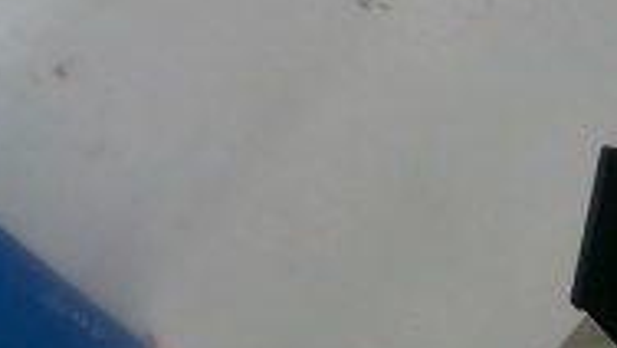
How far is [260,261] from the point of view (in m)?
0.333

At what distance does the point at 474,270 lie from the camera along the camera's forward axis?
0.337 metres

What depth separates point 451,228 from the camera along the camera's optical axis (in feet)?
1.099

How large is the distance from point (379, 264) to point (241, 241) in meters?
0.064

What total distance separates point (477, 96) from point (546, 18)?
0.148 ft

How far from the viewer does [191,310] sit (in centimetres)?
33.3

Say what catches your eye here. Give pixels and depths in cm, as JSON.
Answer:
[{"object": "blue box", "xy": [14, 326], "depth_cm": 25.6}, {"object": "white sheet", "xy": [421, 87], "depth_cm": 33.1}]

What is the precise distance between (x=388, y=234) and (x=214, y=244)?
0.261 ft

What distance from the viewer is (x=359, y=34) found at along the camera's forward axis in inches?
12.94

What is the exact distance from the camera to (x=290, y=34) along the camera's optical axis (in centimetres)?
32.7

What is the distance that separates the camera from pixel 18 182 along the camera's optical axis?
0.327 metres

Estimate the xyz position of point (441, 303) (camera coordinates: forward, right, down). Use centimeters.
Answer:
(33.7, 5.8, 5.8)

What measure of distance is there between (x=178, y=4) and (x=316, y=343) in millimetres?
169

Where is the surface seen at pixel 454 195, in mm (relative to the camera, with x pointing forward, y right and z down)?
(334, 64, 9)

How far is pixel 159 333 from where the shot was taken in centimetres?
33.3
